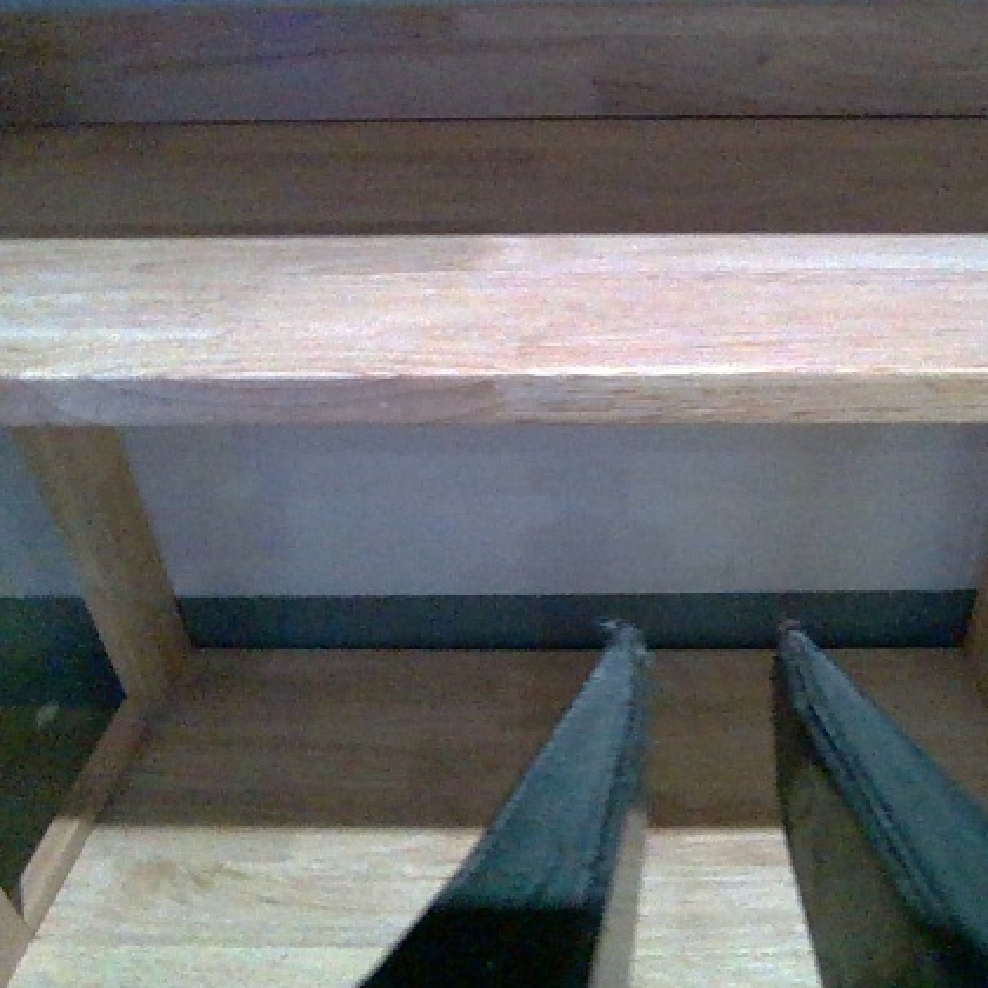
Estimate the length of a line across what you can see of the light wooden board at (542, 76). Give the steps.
Real size ≈ 5.6 cm
Endpoints: (542, 6), (542, 117)
Size in pixels = 117 - 6 = 111 px
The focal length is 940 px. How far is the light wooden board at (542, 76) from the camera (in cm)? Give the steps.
Depth = focal length * real size / size in pixels = 940 * 5.6 / 111 = 47.4 cm
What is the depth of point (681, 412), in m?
0.276
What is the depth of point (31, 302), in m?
0.319
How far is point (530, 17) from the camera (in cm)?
49.0
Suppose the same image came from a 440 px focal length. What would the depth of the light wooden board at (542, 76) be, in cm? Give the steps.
Depth = focal length * real size / size in pixels = 440 * 5.6 / 111 = 22.2 cm
